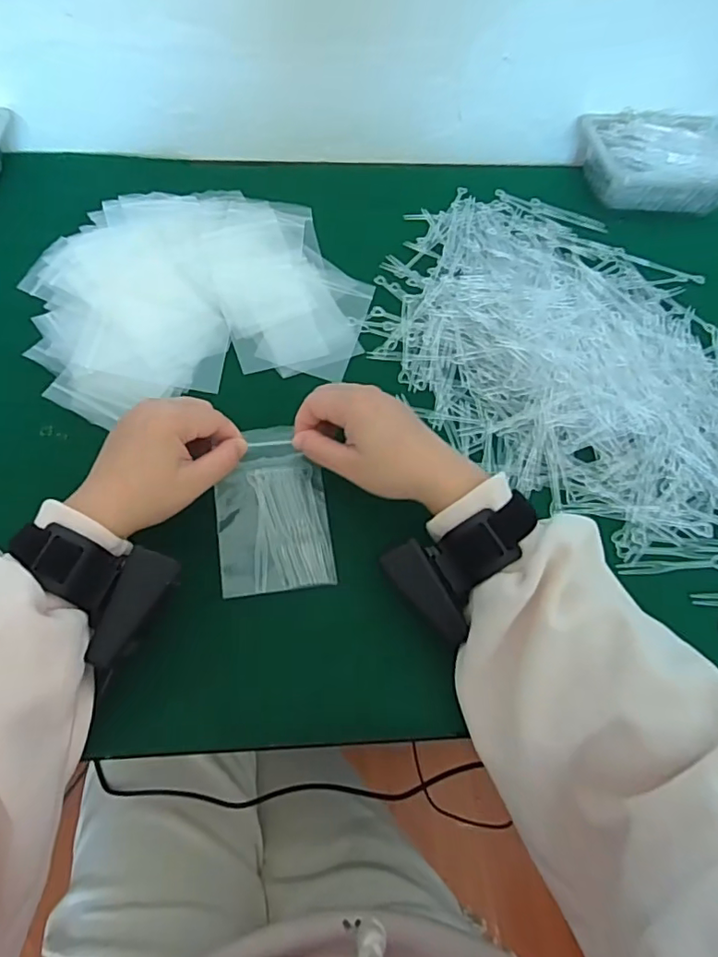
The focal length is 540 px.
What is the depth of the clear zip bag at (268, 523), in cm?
39.4
